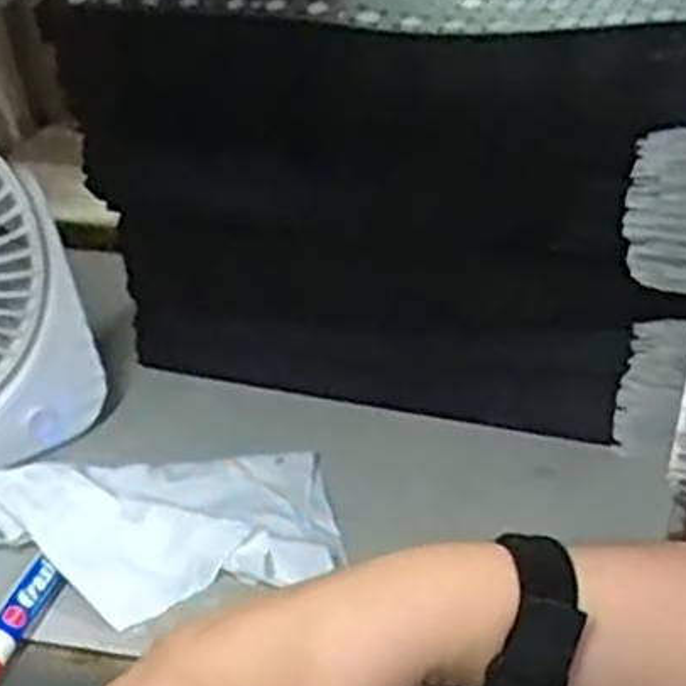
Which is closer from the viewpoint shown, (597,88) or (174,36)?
(597,88)

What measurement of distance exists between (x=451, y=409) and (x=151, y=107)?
0.214 m

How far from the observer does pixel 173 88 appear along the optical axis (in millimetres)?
559

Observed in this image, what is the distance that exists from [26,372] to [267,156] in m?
0.166

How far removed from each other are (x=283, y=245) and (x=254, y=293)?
3.9cm

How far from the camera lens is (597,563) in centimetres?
38.1

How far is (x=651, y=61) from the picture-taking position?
46.0cm

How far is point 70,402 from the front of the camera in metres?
0.612

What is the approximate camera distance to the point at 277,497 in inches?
22.16

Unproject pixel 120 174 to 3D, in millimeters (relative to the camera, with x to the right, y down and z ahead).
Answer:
(-112, -83, 606)

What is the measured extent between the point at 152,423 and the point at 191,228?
133mm

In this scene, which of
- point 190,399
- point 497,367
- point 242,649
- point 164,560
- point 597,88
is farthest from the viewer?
point 190,399

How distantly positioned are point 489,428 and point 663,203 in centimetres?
17.5

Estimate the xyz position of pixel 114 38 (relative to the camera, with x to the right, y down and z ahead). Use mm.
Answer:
(-103, -136, 551)

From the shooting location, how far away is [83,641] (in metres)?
0.499

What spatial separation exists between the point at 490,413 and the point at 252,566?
16.4cm

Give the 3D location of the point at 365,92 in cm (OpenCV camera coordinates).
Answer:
(1.1, -10.7, 51.2)

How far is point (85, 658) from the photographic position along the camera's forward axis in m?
0.490

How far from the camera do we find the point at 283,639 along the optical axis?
1.239ft

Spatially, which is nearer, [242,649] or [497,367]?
[242,649]

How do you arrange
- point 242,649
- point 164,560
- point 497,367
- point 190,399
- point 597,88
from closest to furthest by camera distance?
point 242,649 → point 597,88 → point 164,560 → point 497,367 → point 190,399

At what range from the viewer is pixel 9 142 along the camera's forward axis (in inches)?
39.37
